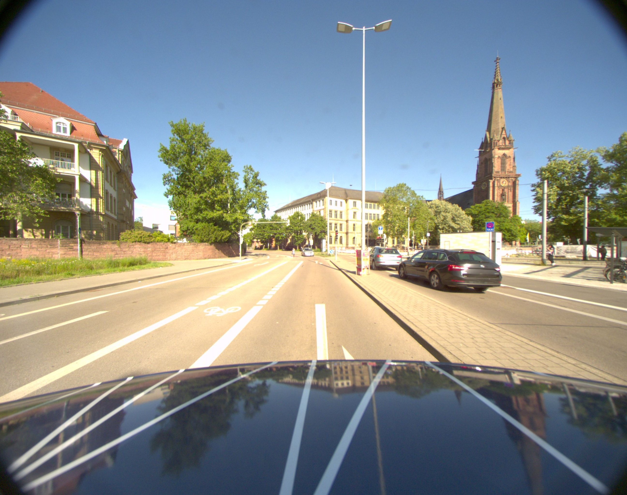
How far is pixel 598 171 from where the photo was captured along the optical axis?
40.1 metres

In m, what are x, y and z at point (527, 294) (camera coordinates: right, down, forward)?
(7.89, 1.63, 8.18)

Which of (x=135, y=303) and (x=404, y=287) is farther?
(x=404, y=287)

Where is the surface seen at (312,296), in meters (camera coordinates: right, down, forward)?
(-0.09, 1.61, 7.66)

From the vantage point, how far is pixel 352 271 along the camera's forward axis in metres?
14.1

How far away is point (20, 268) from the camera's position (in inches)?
440

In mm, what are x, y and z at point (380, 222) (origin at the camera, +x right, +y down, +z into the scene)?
(20500, -8530, 68875)

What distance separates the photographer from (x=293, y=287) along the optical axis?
939 cm

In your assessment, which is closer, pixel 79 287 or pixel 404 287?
pixel 404 287

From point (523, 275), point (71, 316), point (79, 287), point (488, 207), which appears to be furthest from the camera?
point (488, 207)

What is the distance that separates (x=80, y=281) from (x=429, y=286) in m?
16.8

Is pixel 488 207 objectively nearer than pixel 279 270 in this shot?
No

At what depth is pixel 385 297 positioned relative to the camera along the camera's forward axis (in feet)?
21.6

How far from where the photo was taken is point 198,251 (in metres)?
29.3

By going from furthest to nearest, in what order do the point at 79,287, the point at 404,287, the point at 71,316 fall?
the point at 79,287, the point at 404,287, the point at 71,316

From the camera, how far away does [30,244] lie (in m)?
18.3

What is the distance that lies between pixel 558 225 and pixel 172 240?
213 ft

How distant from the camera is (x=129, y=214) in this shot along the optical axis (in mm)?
47726

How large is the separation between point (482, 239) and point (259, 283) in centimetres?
1749

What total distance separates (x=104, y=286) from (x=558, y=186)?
2540 inches

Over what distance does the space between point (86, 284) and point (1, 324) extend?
5.68 m

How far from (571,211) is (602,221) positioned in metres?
3.85

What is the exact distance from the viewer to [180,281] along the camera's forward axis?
11862 millimetres
